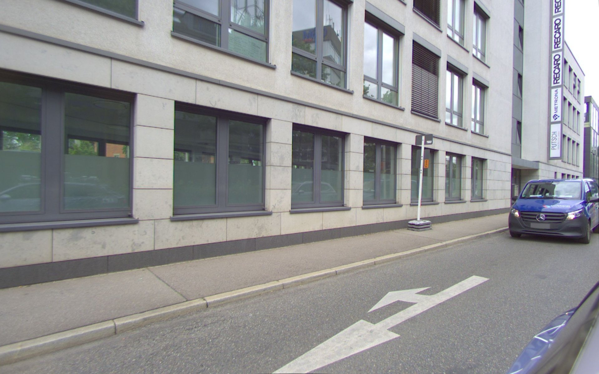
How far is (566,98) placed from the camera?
2789 centimetres

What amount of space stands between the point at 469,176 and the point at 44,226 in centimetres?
1479

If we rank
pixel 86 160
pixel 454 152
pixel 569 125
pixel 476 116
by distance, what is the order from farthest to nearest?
1. pixel 569 125
2. pixel 476 116
3. pixel 454 152
4. pixel 86 160

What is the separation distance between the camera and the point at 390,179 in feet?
33.4

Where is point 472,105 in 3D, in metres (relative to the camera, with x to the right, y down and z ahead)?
(8.02, -3.39, 14.02)

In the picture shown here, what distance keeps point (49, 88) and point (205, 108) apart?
2350mm

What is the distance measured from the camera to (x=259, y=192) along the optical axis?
686 centimetres

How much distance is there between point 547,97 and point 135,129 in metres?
28.8

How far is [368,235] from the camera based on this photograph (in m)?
8.65

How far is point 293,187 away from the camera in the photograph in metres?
7.49

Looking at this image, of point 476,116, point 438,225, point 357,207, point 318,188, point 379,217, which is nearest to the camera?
point 318,188

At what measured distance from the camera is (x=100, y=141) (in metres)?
4.91

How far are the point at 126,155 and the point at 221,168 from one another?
1697 mm

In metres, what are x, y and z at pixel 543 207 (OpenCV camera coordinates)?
(7.27, 0.66, 9.07)

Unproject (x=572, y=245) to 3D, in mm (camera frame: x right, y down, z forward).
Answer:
(7275, 1578, 8130)

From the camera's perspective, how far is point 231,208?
20.9 ft

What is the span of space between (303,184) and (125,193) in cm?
395

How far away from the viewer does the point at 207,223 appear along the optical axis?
19.1ft

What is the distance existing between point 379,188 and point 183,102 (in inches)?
253

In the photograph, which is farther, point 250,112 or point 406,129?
point 406,129

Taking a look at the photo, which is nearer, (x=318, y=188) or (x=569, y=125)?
(x=318, y=188)

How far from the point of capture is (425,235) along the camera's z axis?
901cm

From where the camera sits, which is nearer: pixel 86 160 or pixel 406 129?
pixel 86 160
